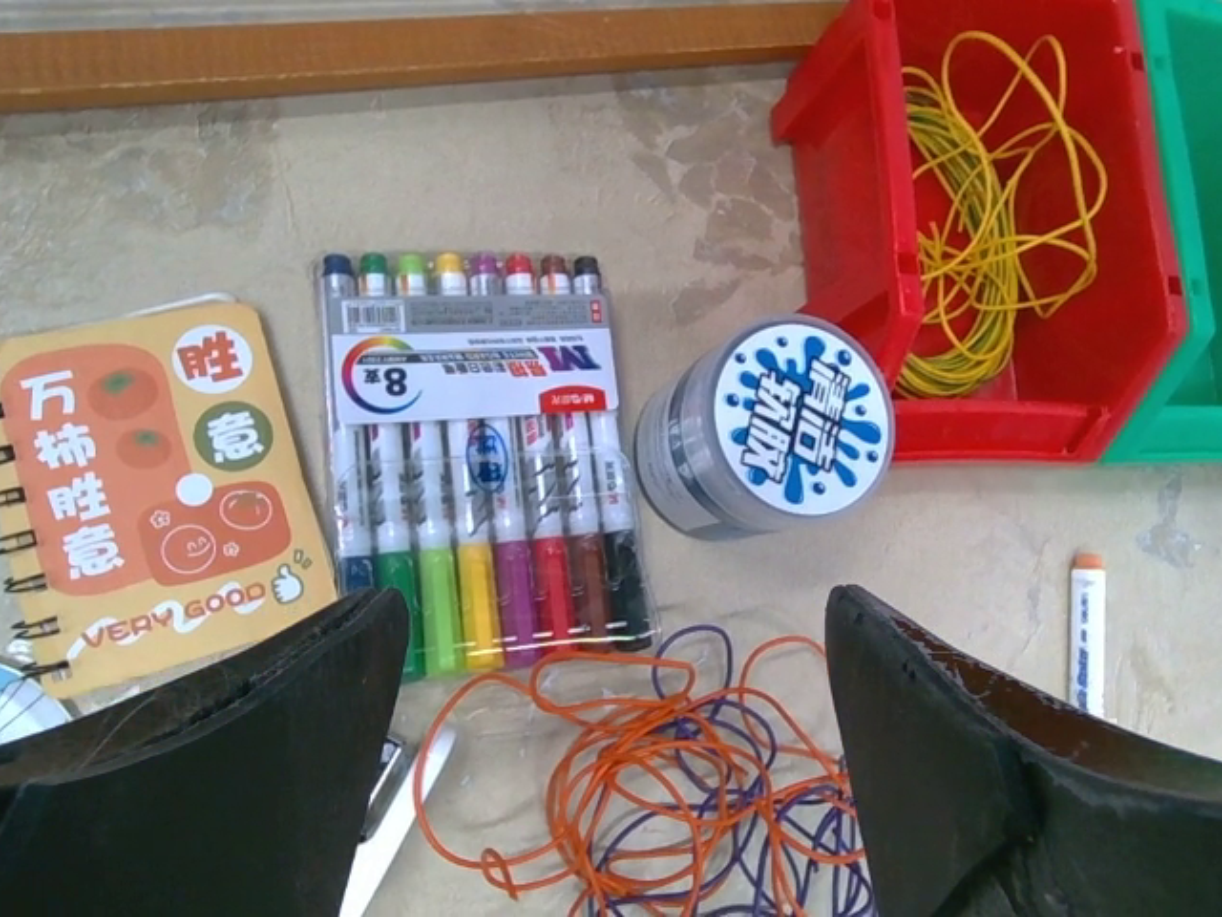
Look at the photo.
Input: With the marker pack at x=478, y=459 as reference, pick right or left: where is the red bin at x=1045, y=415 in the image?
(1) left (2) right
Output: (2) right
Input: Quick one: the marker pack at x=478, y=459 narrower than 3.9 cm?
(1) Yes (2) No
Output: (2) No
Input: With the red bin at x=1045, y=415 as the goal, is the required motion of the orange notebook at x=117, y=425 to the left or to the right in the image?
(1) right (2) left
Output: (1) right
